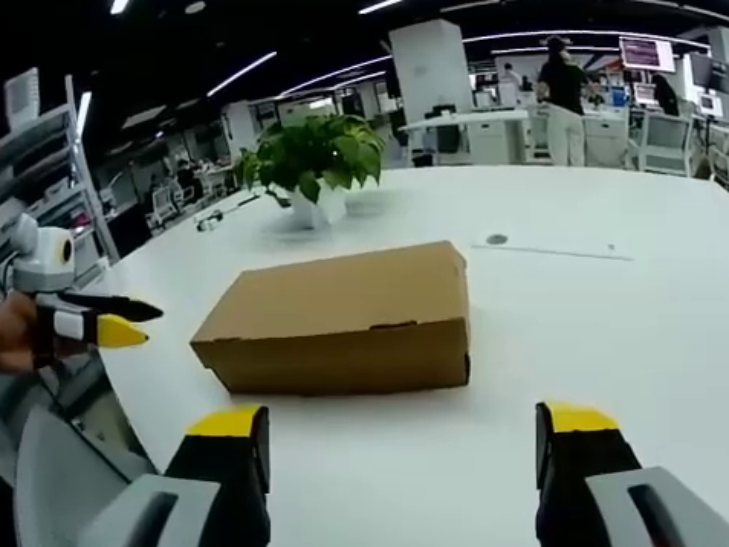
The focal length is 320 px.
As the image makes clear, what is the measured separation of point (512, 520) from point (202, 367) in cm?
43.7

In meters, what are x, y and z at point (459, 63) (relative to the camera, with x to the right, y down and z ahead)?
(1.530, -3.624, 4.511)

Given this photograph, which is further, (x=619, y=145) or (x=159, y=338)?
(x=619, y=145)

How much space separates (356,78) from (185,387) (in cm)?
631.8

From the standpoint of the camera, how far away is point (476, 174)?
94.5 centimetres

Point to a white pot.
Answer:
(318, 208)

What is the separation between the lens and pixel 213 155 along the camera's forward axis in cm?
568.1

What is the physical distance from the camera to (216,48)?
11.597 feet

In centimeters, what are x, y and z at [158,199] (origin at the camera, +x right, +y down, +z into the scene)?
(-357.4, -122.8, 461.2)

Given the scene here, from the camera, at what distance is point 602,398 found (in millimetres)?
225

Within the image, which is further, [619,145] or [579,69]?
[619,145]

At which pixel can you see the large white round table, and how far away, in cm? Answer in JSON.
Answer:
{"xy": [644, 350], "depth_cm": 24.4}

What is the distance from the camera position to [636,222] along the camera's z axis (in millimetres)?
463

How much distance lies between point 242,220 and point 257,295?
85.3cm

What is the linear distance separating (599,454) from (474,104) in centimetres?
584.4

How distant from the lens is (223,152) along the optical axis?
5770 millimetres

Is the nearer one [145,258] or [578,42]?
[145,258]

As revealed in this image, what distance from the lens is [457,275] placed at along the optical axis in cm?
30.9

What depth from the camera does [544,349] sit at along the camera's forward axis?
0.996 ft
